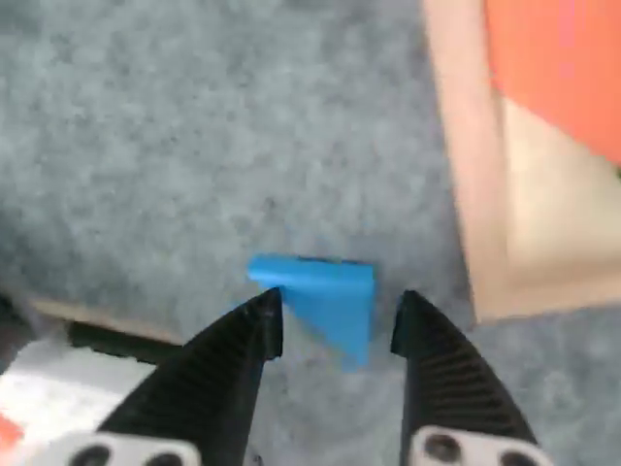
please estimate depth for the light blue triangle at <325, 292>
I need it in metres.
0.122 m
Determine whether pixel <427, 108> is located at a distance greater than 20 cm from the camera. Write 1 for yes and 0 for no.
0
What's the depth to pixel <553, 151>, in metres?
0.100 m
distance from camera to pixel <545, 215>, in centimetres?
10.9 cm
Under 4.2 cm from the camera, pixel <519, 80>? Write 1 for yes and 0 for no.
0
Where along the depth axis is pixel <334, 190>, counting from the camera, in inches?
4.4 in
